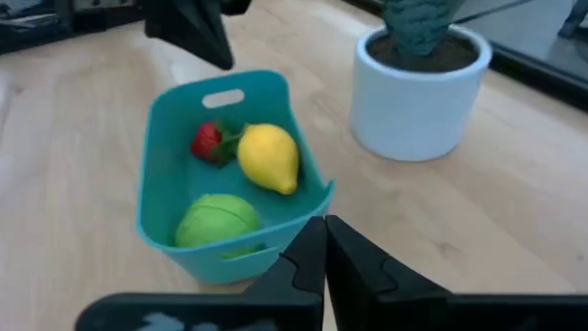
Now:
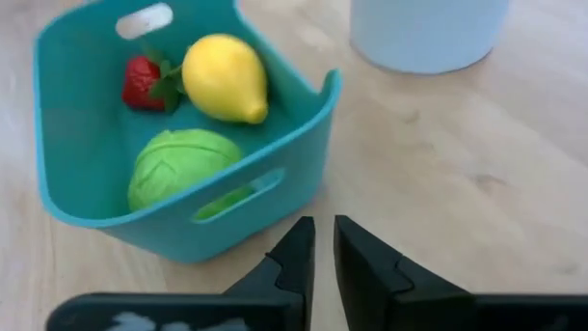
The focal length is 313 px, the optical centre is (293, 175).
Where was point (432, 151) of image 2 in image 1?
[408, 222]
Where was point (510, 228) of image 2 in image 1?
[460, 284]
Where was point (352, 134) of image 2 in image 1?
[349, 204]
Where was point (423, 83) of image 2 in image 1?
[404, 168]
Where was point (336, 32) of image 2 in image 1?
[340, 120]
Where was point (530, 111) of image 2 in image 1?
[481, 196]
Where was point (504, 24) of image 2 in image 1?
[467, 126]
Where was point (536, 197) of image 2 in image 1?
[480, 262]
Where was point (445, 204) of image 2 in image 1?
[415, 263]
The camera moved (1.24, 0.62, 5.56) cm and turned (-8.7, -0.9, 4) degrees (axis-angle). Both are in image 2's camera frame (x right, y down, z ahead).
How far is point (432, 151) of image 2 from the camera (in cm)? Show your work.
Same point in image 1: (408, 222)
Lens distortion: small
Corrected for the turn = (408, 222) rotated by (8.7, 0.9, -4) degrees = (414, 166)
Shift in x = 414 - 432 = -18 px
Pixels from centre = 414 - 293 = 121 px
Depth = (focal length * move right - pixels from centre * move ahead) / shift = (313 * 1.24 - 121 * 5.56) / (-18) = (388.12 - 672.76) / (-18) = -284.64 / (-18) = 15.8 cm
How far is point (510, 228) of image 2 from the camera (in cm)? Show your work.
Same point in image 1: (460, 284)
Lens distortion: small
Corrected for the turn = (460, 284) rotated by (8.7, 0.9, -4) degrees = (465, 222)
Shift in x = 465 - 510 = -45 px
Pixels from centre = 465 - 293 = 172 px
Depth = (focal length * move right - pixels from centre * move ahead) / shift = (313 * 1.24 - 172 * 5.56) / (-45) = (388.12 - 956.32) / (-45) = -568.2 / (-45) = 12.6 cm
